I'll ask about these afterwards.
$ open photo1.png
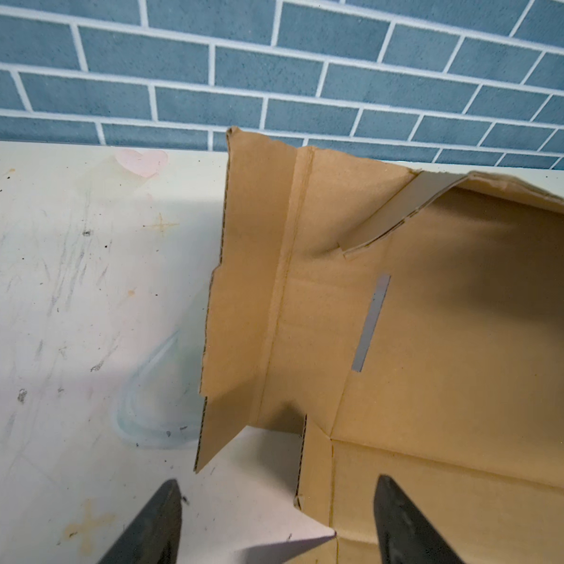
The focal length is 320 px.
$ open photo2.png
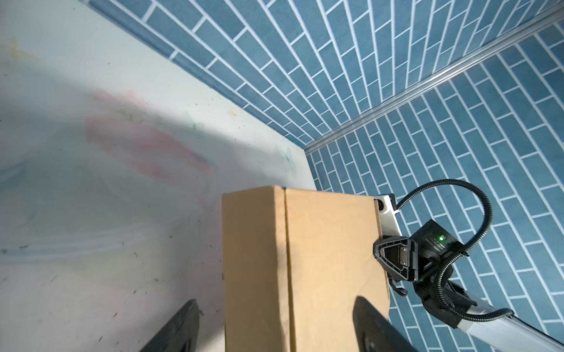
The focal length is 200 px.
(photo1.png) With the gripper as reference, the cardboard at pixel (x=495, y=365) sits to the right.
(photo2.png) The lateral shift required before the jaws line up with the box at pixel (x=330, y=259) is 0.047 meters right.
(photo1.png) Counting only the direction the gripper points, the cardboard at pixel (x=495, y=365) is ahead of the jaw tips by 0.087 meters.
